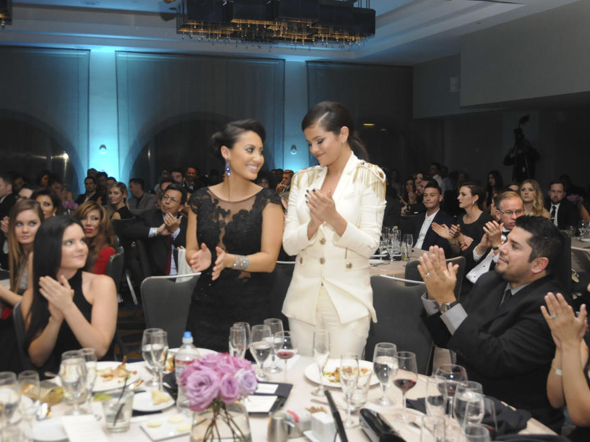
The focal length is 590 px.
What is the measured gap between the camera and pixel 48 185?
10.6m

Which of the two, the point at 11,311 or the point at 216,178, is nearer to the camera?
the point at 11,311

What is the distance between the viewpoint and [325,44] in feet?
35.1

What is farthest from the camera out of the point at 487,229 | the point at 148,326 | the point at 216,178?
the point at 216,178

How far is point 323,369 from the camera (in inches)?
82.2

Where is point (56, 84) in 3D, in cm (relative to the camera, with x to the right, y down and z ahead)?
(-486, -279, 1197)

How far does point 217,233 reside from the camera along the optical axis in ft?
9.20

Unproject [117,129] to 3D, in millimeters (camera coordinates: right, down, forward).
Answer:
(-3720, -1917, 12343)

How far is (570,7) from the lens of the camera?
28.2 feet

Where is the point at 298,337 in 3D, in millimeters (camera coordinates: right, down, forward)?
(15, 522, 2619)

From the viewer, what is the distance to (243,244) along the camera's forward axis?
2.79m

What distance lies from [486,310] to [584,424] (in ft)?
2.36

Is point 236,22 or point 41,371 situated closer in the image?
point 41,371

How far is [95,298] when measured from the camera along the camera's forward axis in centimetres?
261

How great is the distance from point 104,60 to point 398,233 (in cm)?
910

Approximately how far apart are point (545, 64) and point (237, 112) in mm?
6467

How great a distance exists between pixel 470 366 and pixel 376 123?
12.0 metres

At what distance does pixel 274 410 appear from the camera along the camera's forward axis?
1.83m

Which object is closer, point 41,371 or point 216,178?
point 41,371

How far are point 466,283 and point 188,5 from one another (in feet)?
19.3

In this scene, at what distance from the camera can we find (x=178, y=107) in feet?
41.5

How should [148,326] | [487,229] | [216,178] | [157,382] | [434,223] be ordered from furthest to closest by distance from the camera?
[216,178] > [434,223] > [487,229] > [148,326] > [157,382]

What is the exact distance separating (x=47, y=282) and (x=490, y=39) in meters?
9.50
